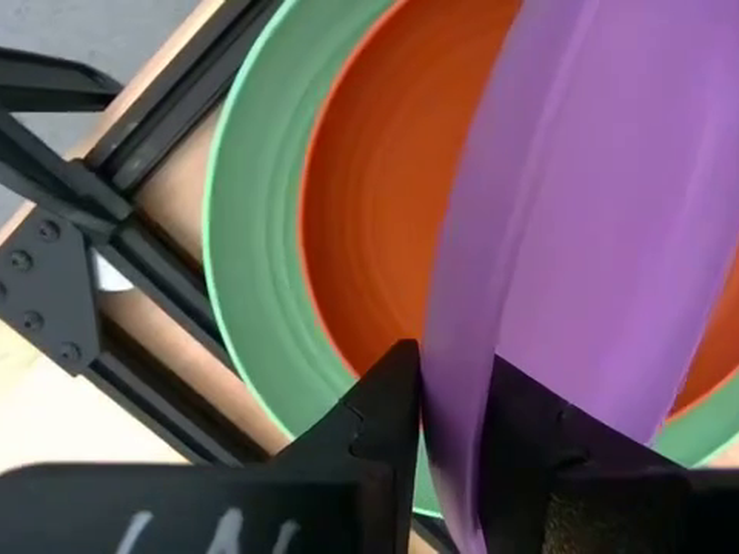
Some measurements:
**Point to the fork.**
no fork in view

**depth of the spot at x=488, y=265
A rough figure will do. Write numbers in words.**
seventy-one millimetres

